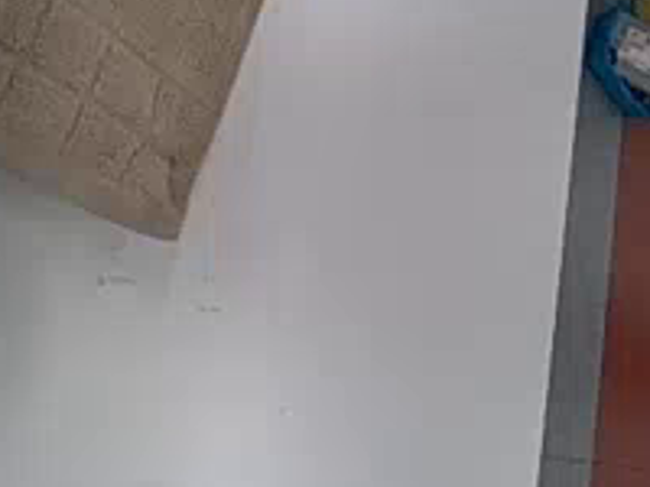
delta depth the surface at 567,397 vs the surface at 534,60 (metres)? Round it.
Answer: approximately 1.49 m
delta depth the surface at 368,332 vs the surface at 164,102 (metres)? Round it.
Answer: approximately 0.10 m
delta depth the surface at 268,228 vs the surface at 14,228 (metres)? Round it.
Answer: approximately 0.08 m
